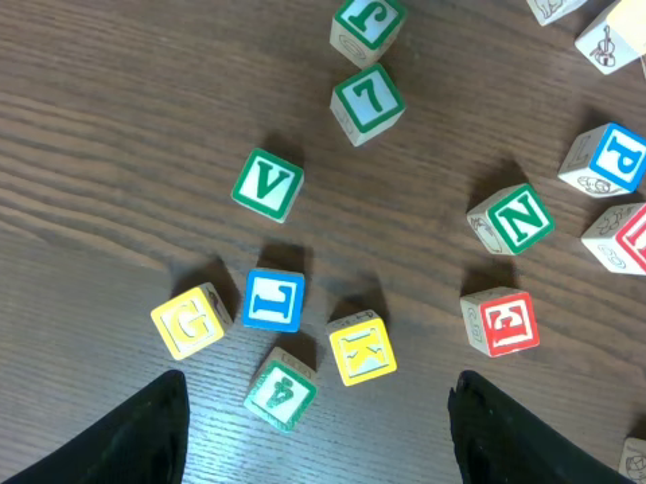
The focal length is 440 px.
<question>Does the hand have to go higher or lower in its camera image to point at the block @ (x=369, y=106)? Answer in a sentence.</question>
<answer>To face the block @ (x=369, y=106) head-on, the arm should shift in its camera frame up.</answer>
<question>What's the remaining forward stroke to the yellow-faced cube @ (x=193, y=317), in centimeters? Answer in a sentence.</question>
<answer>Along the tool axis, the yellow-faced cube @ (x=193, y=317) sits beyond the tool tip by 11.9 cm.</answer>
<question>Measured only along the gripper's pointing direction, how far away from the fingertips is the green-faced cube @ (x=512, y=222), in centimeters? Answer in a sentence.</question>
<answer>For the fingertips to be even with the green-faced cube @ (x=512, y=222), the arm must advance 14.7 cm.</answer>
<question>With respect to the gripper, is the yellow-faced cube @ (x=193, y=317) located on the left or on the right? Answer in a sentence.</question>
<answer>To grasp the yellow-faced cube @ (x=193, y=317), the jaws have to slide left.</answer>
<question>How far do the fingertips need to slide left or right to match up with the block @ (x=369, y=106), in centimeters? Answer in a sentence.</question>
<answer>In the left-right direction, the block @ (x=369, y=106) is displaced from the claw by 2.9 cm right.</answer>
<question>Along the approach direction, how far must the gripper still advance to reach the block @ (x=369, y=106), in centimeters? Answer in a sentence.</question>
<answer>Moving straight along its axis, the tool tip reaches the level of the block @ (x=369, y=106) after 17.3 cm.</answer>
<question>Need to know: does aligning with the green-faced cube @ (x=512, y=222) require a leftward move of the jaws? Yes or no?</question>
<answer>no</answer>
